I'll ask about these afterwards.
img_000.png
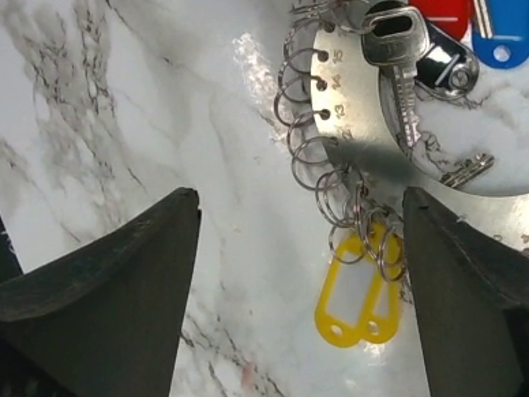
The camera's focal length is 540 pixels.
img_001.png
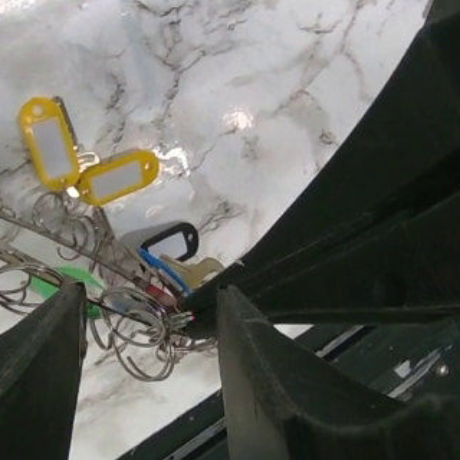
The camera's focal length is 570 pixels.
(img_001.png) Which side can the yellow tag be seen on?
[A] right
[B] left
[B]
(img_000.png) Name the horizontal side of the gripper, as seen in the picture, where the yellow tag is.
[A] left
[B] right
[B]
